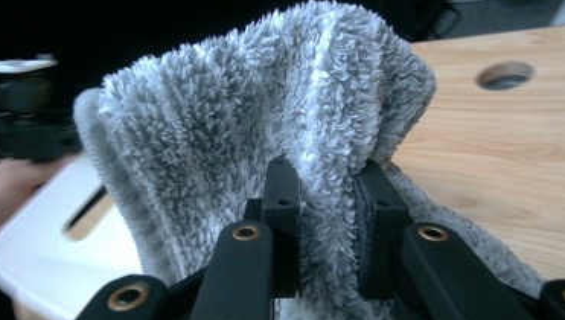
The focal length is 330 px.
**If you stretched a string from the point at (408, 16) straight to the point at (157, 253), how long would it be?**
around 1.667 meters

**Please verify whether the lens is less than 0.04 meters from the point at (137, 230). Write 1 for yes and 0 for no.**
0

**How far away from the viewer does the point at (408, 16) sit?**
around 1.494 meters

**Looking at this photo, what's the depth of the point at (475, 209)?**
around 0.253 meters

